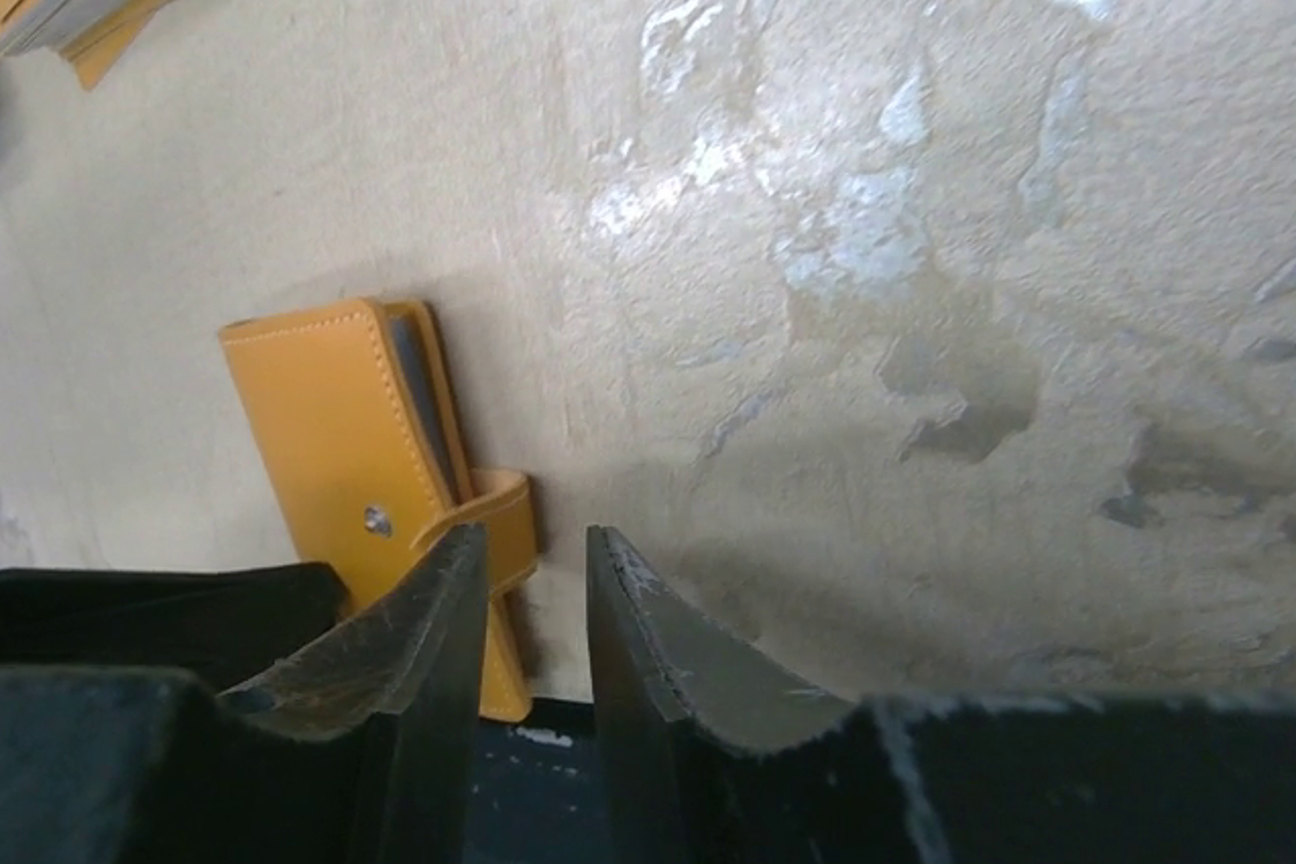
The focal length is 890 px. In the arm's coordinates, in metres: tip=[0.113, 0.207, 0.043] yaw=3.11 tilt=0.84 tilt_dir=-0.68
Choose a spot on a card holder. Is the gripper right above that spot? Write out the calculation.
Card holder: at (338, 364)
Where the gripper would land: (655, 489)
Error right in the image ≈ -0.068 m
Error up in the image ≈ 0.017 m
Image right, in the arm's axes = (cos(yaw), sin(yaw)) = (cos(3.11), sin(3.11)) = (-1.000, 0.032)
Image up, in the arm's axes = (-sin(yaw), cos(yaw)) = (-0.032, -1.000)
Move = error right · image right + error up · image up = -0.068 · (-1.000, 0.032) + 0.017 · (-0.032, -1.000) = (0.067, -0.019) m
Goal = tip + move = (0.113, 0.207) + (0.067, -0.019) = (0.180, 0.188) m
Distance to move = √(0.067² + (-0.019)²) = 0.070 m
Lined up (within 0.02 m)? 0.070 ≥ 0.02, so no
